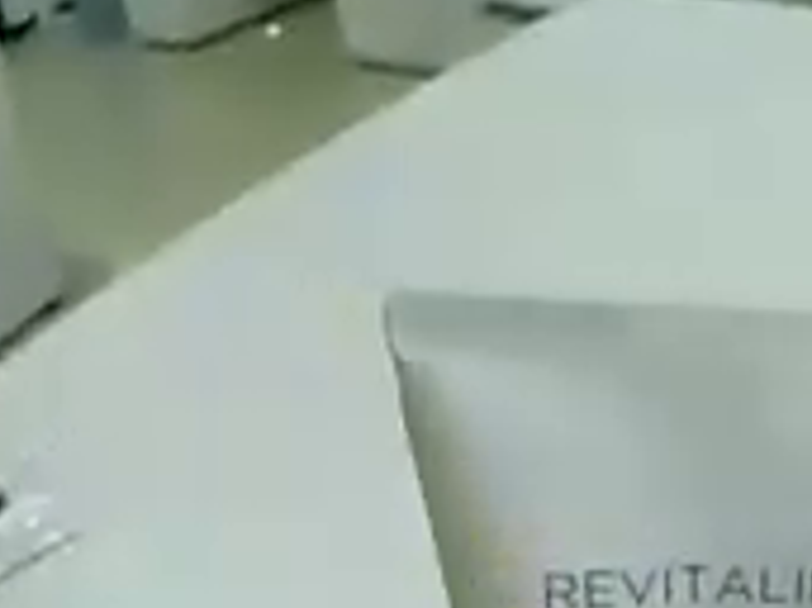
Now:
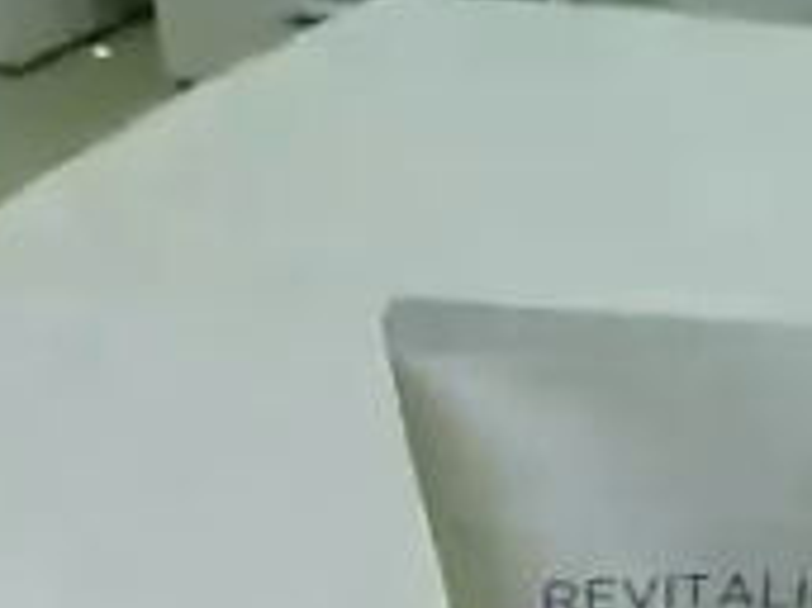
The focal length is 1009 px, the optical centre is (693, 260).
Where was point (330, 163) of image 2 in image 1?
[583, 160]
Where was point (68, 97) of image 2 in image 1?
[242, 73]
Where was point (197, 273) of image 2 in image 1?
[469, 264]
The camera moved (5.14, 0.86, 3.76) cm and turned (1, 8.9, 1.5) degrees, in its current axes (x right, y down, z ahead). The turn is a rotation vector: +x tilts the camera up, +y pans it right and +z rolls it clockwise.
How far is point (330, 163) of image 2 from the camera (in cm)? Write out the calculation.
In image 1: (583, 160)
Lens distortion: too large to triangulate
Depth by eye ≈ 57.9 cm
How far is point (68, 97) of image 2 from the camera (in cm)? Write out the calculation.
In image 1: (242, 73)
Lens distortion: too large to triangulate
Depth by eye ≈ 255.5 cm
